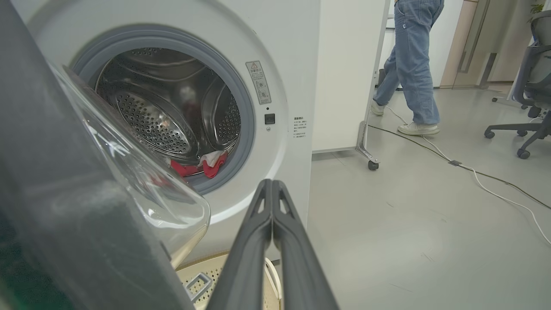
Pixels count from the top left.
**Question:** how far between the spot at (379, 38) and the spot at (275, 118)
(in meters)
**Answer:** 0.834

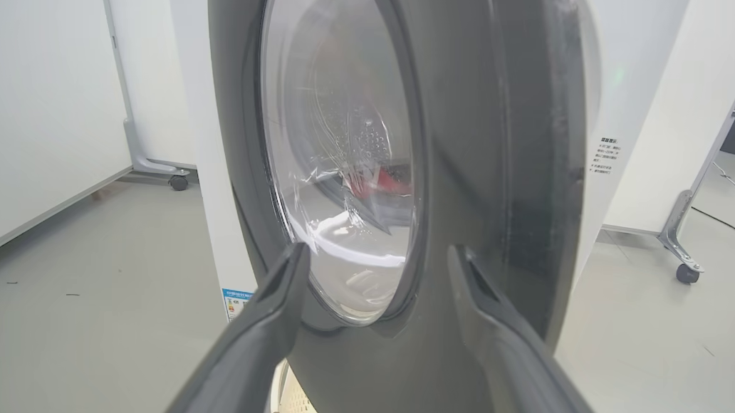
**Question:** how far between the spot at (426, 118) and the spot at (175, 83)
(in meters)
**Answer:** 1.238

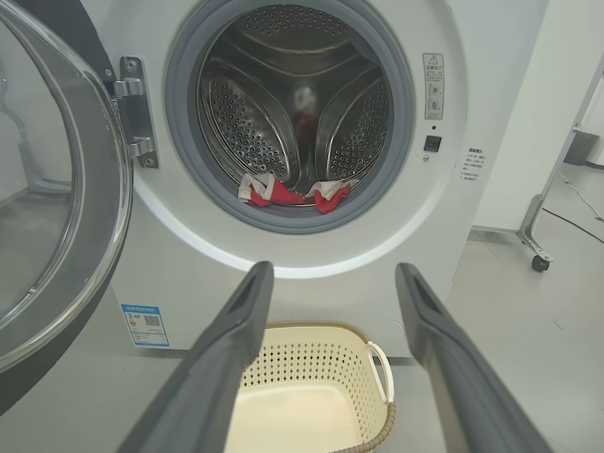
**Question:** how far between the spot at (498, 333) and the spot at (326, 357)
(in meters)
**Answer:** 0.485

